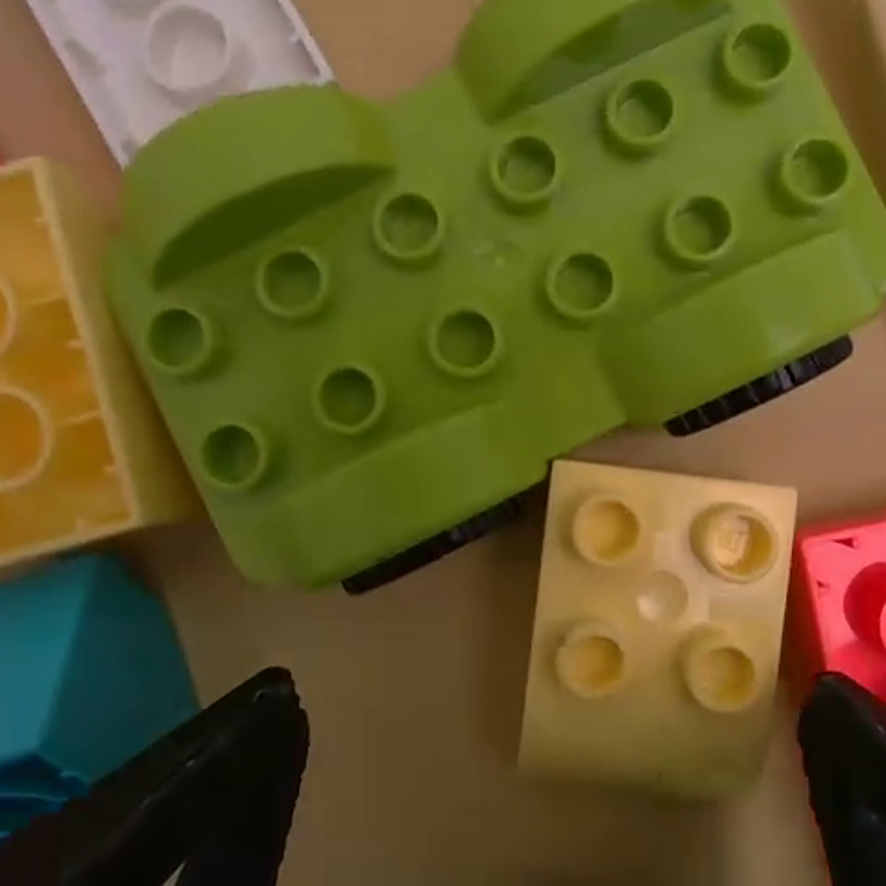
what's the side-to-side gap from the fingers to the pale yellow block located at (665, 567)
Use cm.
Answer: right by 1.5 centimeters
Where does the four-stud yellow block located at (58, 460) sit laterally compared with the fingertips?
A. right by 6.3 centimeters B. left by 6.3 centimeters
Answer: B
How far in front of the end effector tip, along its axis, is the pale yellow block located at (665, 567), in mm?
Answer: 6 millimeters
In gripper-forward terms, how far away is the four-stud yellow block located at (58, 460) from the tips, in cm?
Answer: 1.1 centimeters
